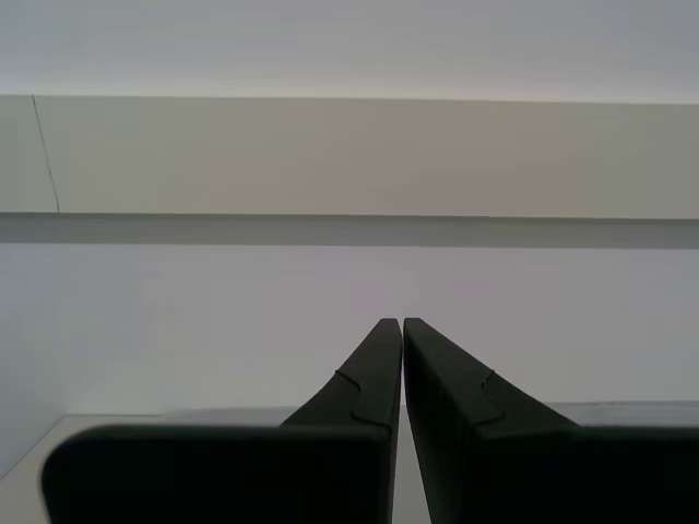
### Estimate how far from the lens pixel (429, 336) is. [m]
0.093 m

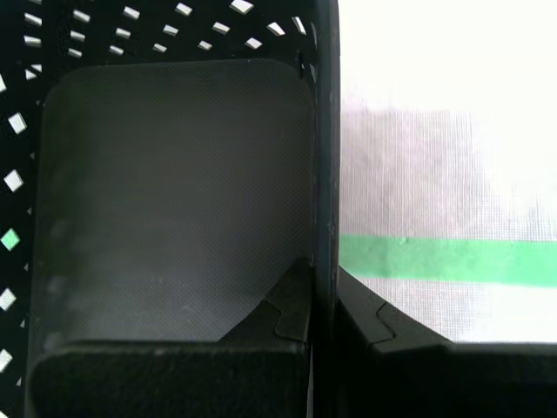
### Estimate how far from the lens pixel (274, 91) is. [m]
0.160 m

